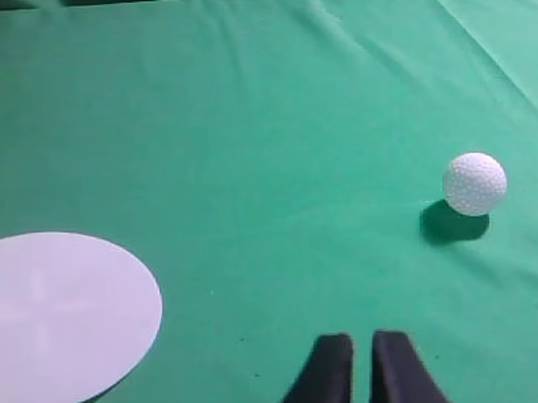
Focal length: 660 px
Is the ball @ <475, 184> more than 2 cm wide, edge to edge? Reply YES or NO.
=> YES
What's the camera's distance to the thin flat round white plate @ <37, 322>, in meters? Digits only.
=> 0.336
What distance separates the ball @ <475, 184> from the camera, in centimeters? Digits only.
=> 39.3
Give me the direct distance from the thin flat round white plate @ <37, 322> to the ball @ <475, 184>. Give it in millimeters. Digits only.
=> 248
